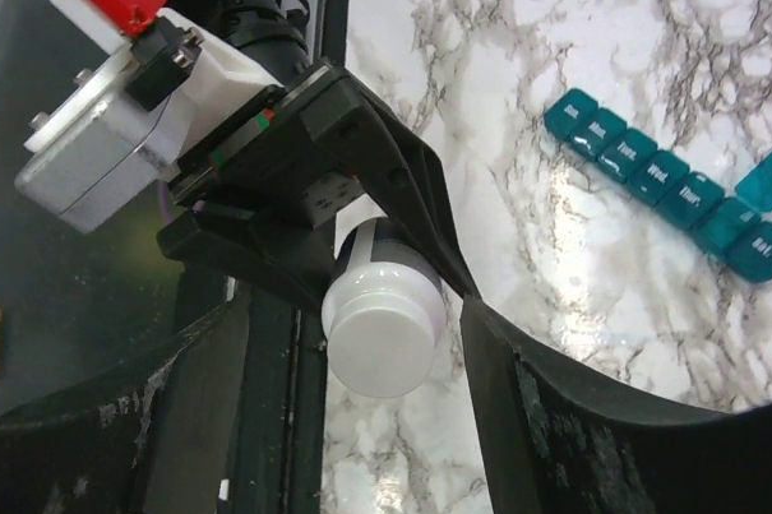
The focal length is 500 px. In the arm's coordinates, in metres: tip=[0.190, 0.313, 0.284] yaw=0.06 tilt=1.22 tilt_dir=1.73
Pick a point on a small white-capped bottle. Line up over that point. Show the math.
Small white-capped bottle: at (384, 319)
Where the gripper would land: (377, 327)
Gap right in the picture ≈ 0.003 m
Gap up in the picture ≈ 0.003 m
Picture right, in the arm's axes = (cos(yaw), sin(yaw)) = (cos(0.06), sin(0.06)) = (0.998, 0.060)
Picture up, in the arm's axes = (-sin(yaw), cos(yaw)) = (-0.060, 0.998)
Move = gap right · picture right + gap up · picture up = 0.003 · (0.998, 0.060) + 0.003 · (-0.060, 0.998) = (0.003, 0.003) m
New position = tip + move = (0.190, 0.313) + (0.003, 0.003) = (0.193, 0.316) m
Length of the move = √(0.003² + 0.003²) = 0.004 m
Already lined up (within 0.02 m)? 0.004 < 0.02, so yes
